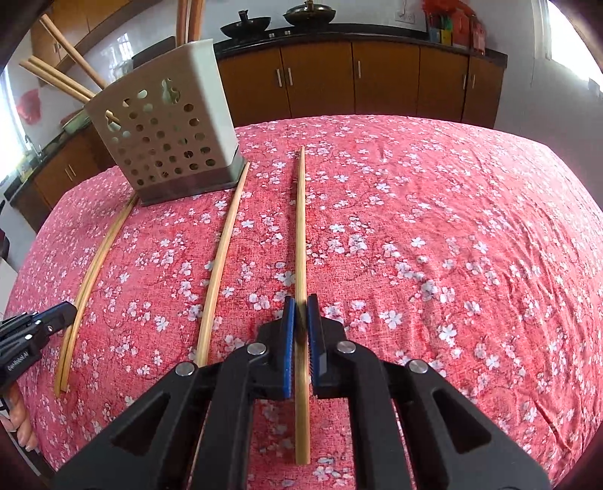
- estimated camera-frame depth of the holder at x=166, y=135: 16.1 cm
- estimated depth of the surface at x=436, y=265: 13.2 cm
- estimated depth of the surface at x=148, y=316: 13.2 cm
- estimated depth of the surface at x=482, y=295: 11.3 cm
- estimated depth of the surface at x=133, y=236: 18.9 cm
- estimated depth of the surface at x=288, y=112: 116.0 cm
